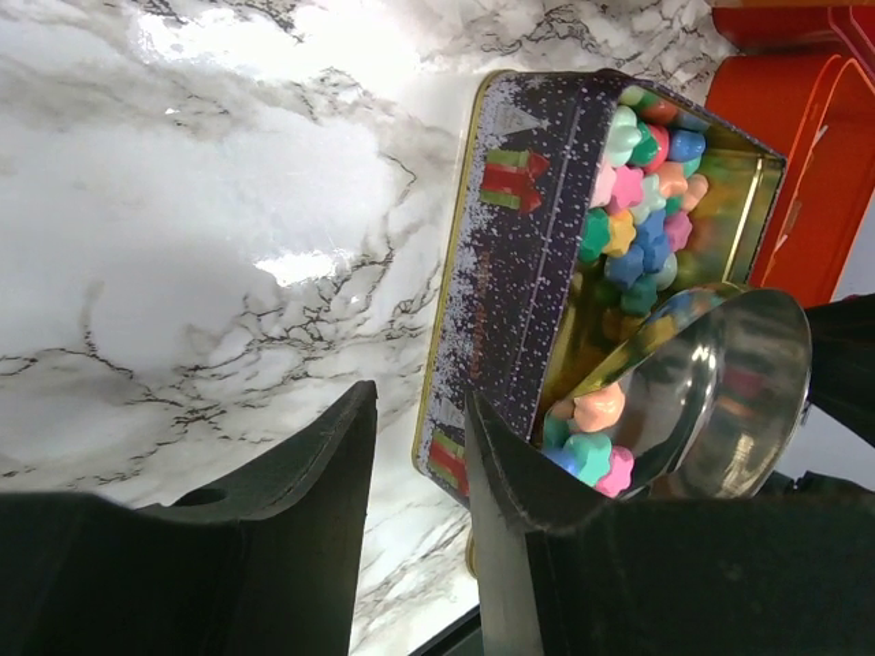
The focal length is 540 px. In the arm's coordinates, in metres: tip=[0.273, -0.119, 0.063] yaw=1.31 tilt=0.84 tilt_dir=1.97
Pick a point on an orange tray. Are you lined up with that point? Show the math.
Orange tray: at (807, 105)
Spot straight below the gripper: (325, 346)
Error right in the image ≈ 0.248 m
Error up in the image ≈ 0.078 m
Image right, in the arm's axes = (cos(yaw), sin(yaw)) = (cos(1.31), sin(1.31)) = (0.258, 0.966)
Image up, in the arm's axes = (-sin(yaw), cos(yaw)) = (-0.966, 0.258)
Move = error right × image right + error up × image up = 0.248 × (0.258, 0.966) + 0.078 × (-0.966, 0.258) = (-0.011, 0.260) m
New position = tip + move = (0.273, -0.119) + (-0.011, 0.260) = (0.262, 0.141) m
Length of the move = √((-0.011)² + 0.260²) = 0.260 m
Lined up (within 0.02 m)? 0.260 ≥ 0.02, so no
